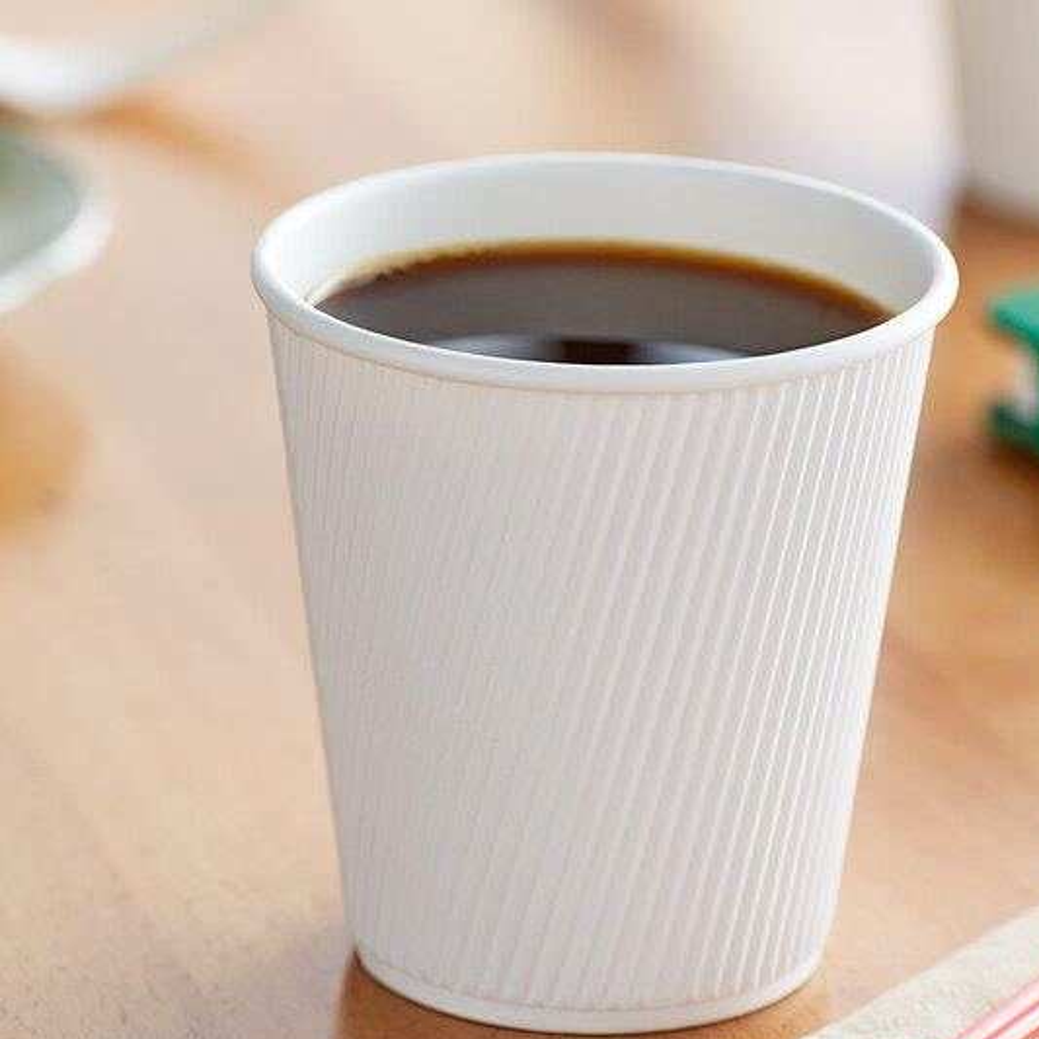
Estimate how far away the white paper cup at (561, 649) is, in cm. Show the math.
Endpoints: (600, 152), (600, 1035)
True size ≈ 10.1 cm
Apparent size = 1035 - 152 = 883 px
Focal length ≈ 4930 px
Distance = focal length · true size / apparent size = 4930 · 10.1 / 883 = 56.4 cm
